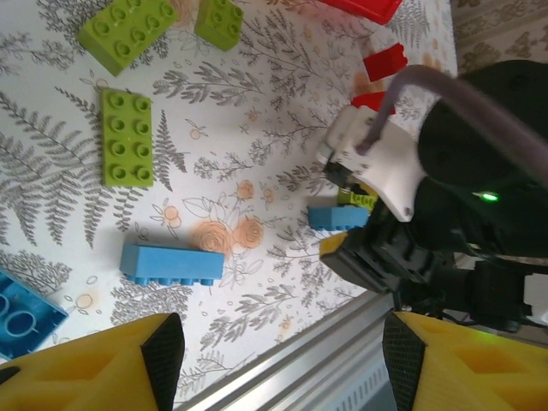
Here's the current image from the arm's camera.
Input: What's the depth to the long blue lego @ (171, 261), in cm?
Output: About 22.0 centimeters
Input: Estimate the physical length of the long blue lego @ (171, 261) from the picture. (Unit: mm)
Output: About 70 millimeters
